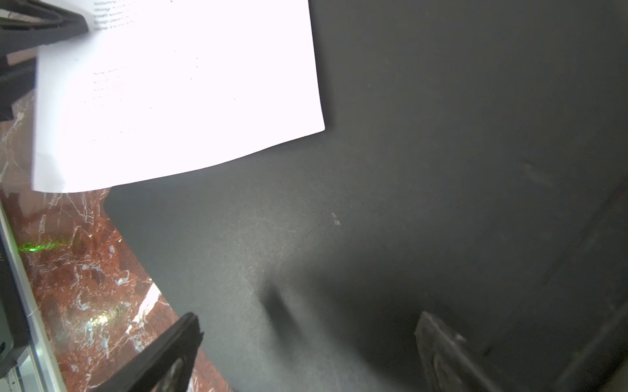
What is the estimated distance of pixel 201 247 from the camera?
0.451ft

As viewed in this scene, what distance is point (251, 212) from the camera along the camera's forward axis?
0.127 metres

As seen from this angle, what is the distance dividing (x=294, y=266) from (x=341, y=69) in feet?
0.327

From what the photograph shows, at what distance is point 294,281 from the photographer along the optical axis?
4.53 inches

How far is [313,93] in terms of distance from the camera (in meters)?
0.120

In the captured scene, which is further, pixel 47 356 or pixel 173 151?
pixel 47 356

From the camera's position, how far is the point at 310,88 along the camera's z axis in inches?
4.76

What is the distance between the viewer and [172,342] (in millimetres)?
77

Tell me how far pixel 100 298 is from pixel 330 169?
0.199 m

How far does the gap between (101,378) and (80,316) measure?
0.159ft

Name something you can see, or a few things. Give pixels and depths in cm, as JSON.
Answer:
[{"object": "bare folder cover", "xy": [407, 136], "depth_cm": 10.2}]

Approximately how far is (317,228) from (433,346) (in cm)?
6.4

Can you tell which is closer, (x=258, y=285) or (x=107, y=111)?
(x=258, y=285)

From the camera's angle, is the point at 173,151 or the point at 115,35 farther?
the point at 115,35

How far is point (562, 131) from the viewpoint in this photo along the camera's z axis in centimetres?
8.4

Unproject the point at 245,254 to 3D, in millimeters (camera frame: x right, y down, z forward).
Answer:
(-34, 30, 126)

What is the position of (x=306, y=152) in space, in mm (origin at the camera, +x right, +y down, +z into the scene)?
(0, -22, 119)

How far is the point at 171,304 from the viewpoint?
0.142m
